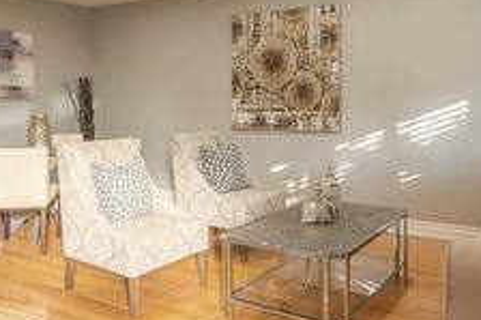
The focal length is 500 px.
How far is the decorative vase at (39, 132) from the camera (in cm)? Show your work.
Edges: (39, 111), (39, 147)
Actual size ≈ 34.7 cm
Size in the image = 147 - 111 = 36 px
Depth = focal length * actual size / size in the image = 500 * 34.7 / 36 = 481.9 cm
